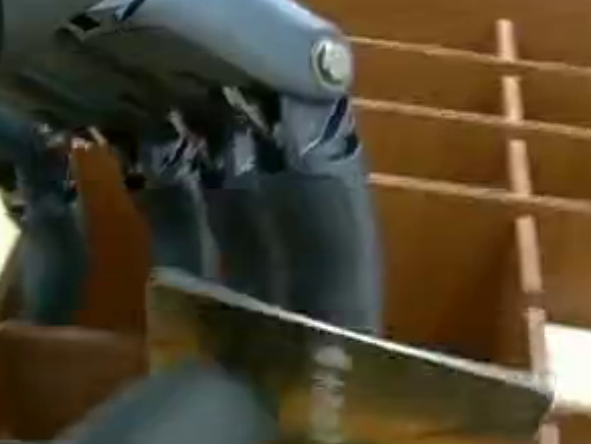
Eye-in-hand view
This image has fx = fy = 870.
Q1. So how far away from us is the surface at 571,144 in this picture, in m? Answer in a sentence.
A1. From where the picture was taken, the surface at 571,144 is about 0.199 m away.

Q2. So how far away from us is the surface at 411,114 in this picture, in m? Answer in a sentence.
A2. From where the picture was taken, the surface at 411,114 is about 0.205 m away.

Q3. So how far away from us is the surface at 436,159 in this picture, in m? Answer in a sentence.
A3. From where the picture was taken, the surface at 436,159 is about 0.206 m away.

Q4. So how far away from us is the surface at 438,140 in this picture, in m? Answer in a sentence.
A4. From where the picture was taken, the surface at 438,140 is about 0.205 m away.

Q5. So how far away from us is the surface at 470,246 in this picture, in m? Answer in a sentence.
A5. From where the picture was taken, the surface at 470,246 is about 0.187 m away.

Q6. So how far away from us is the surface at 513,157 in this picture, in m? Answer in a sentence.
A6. From where the picture was taken, the surface at 513,157 is about 0.196 m away.

